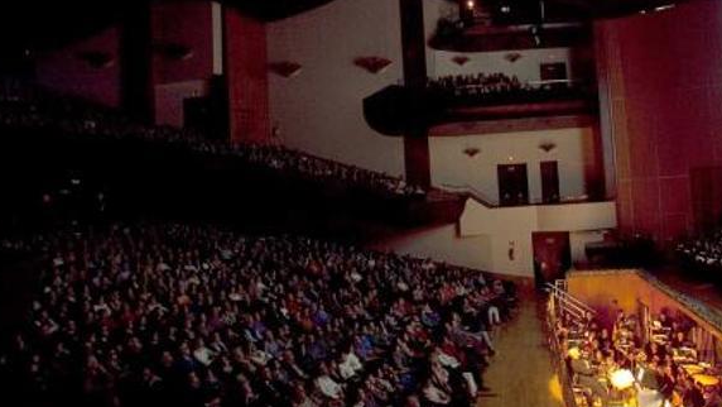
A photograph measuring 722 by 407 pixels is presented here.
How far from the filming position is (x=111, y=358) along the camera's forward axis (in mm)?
6891

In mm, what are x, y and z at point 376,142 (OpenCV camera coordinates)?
(478, -1793, 19086)

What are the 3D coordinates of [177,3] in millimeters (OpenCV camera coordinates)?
(-4941, -5426, 17959)

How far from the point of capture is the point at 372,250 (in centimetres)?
1686

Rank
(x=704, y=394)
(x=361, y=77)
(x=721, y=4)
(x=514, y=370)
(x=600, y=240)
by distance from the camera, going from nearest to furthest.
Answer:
(x=704, y=394) → (x=514, y=370) → (x=721, y=4) → (x=600, y=240) → (x=361, y=77)

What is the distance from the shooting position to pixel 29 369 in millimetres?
6536

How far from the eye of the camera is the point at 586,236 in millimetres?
16478

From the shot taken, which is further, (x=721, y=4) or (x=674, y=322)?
(x=721, y=4)

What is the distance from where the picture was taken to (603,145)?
52.9 feet

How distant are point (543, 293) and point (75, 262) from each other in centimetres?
1039

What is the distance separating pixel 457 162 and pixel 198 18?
8.08 meters

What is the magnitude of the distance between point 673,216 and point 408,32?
9.06 metres

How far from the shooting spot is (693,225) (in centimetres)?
1385

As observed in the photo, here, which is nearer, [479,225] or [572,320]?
[572,320]

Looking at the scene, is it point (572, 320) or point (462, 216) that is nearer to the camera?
point (572, 320)

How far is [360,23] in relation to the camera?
19.3 m

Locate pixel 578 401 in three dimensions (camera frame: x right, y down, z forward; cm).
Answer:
(245, 222, 731)

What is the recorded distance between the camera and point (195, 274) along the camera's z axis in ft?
35.4

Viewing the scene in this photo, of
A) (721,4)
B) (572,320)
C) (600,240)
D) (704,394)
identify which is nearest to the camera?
(704,394)

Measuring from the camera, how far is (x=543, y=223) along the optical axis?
1671cm

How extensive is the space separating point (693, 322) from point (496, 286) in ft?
17.4

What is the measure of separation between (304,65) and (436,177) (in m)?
5.21

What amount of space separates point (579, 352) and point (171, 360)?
17.2 feet
